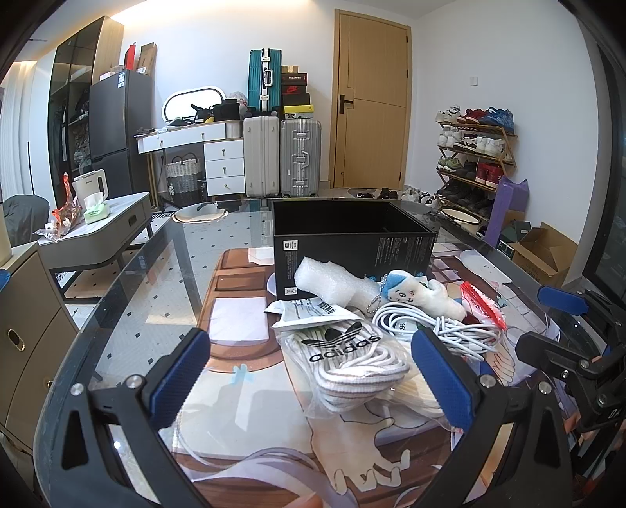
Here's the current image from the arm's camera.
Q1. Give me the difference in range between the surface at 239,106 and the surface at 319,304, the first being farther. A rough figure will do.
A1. 1503 mm

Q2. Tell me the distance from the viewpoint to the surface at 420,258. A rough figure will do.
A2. 256 mm

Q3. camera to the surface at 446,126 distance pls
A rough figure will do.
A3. 1530 mm

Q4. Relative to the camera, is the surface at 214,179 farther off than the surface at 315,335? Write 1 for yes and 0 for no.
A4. 1

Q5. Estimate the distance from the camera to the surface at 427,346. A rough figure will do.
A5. 92 mm

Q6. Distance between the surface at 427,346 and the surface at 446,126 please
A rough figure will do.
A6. 2122 mm

